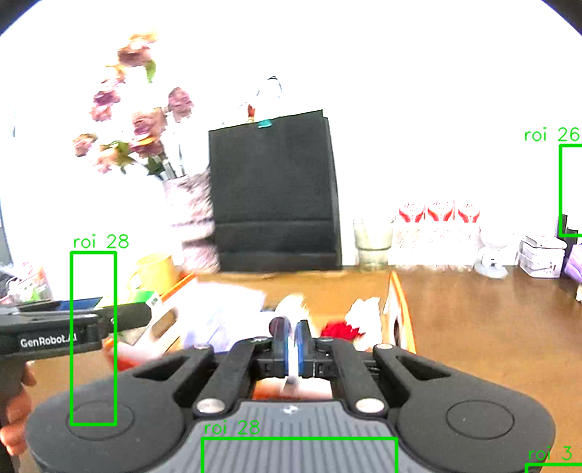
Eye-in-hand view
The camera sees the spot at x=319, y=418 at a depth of 5.2 cm.
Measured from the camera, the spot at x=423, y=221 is 49.2 cm away.
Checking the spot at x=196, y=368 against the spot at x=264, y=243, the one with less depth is the spot at x=196, y=368.
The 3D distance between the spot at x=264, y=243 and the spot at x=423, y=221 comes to 32.2 cm.
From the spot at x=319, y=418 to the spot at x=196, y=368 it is 4.1 cm.
